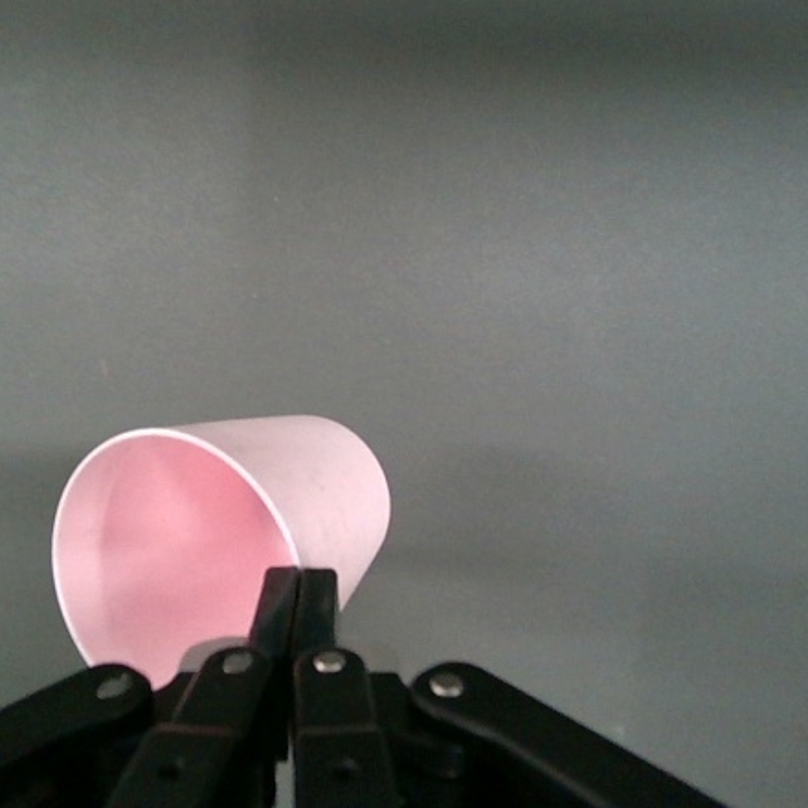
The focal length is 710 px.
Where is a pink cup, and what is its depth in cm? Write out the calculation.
Pixel: (223, 548)
Endpoints: (57, 596), (376, 457)
Apparent size = sqrt((376 - 57)**2 + (596 - 457)**2) = 348 px
Physical size ~ 10.8 cm
Depth = focal length * physical size / apparent size = 710 * 10.8 / 348 = 22.0 cm
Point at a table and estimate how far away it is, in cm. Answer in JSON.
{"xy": [621, 202], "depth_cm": 33.1}
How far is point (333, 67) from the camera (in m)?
0.336
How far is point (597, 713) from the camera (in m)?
0.346
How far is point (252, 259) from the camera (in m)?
0.344
